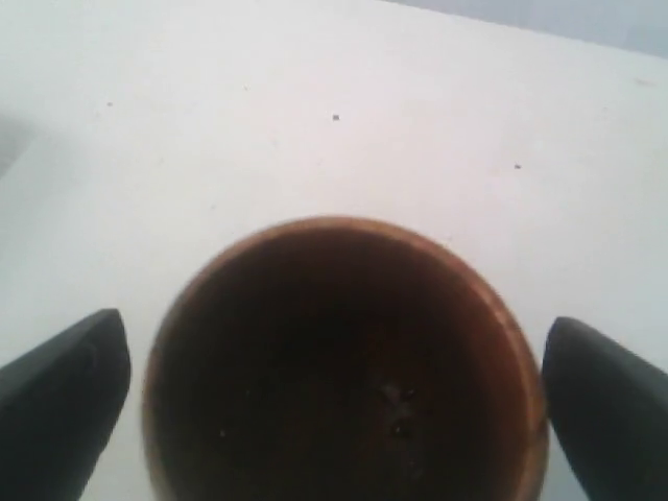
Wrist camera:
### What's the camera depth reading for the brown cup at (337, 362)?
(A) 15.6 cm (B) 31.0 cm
A

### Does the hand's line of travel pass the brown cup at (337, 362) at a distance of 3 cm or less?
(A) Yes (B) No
A

